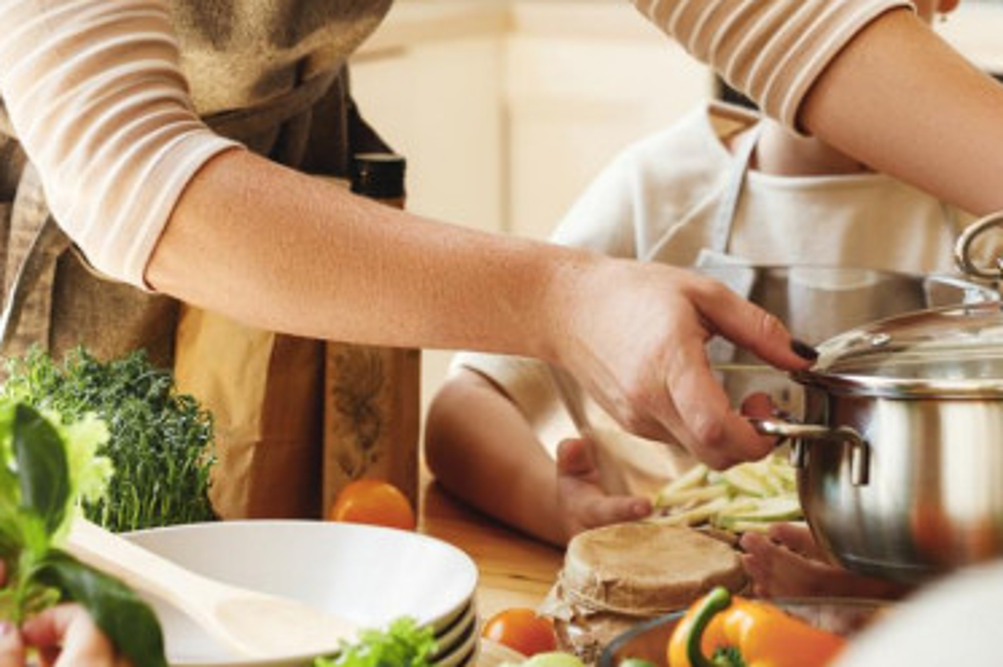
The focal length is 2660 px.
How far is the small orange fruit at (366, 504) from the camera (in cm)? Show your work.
Edge pixels: (329, 507), (416, 517)
Real size across the view ~ 5.0 cm
Size in pixels = sqrt((416 - 329)**2 + (517 - 507)**2) = 88 px
Distance from the camera = focal length * real size / size in pixels = 2660 * 5.0 / 88 = 151.1 cm
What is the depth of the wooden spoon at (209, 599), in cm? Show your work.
Edge pixels: (64, 547), (332, 653)
Real size across the view ~ 13.1 cm
Size in pixels = sqrt((332 - 64)**2 + (653 - 547)**2) = 288 px
Distance from the camera = focal length * real size / size in pixels = 2660 * 13.1 / 288 = 121.0 cm
